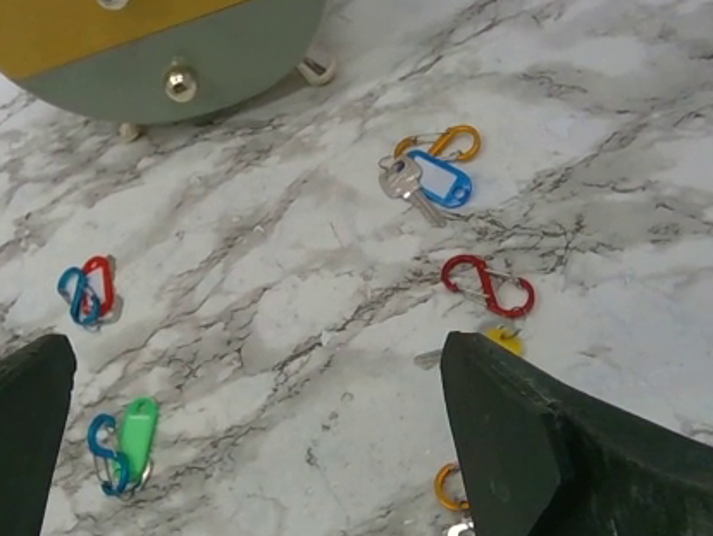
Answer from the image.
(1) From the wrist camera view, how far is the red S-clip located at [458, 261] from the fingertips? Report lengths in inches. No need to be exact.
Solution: Close to 9 in.
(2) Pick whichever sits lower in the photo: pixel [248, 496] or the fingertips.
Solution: Pixel [248, 496] is lower in the photo.
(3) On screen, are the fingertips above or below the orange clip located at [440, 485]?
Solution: In the picture, the fingertips are above the orange clip located at [440, 485].
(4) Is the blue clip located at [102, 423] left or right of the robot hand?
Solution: Left, that's it.
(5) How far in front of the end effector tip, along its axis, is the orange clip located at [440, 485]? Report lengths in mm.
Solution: Still 40 mm.
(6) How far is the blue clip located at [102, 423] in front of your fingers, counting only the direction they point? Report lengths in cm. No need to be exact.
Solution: 10 cm from the fingertips.
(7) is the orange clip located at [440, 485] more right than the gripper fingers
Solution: yes
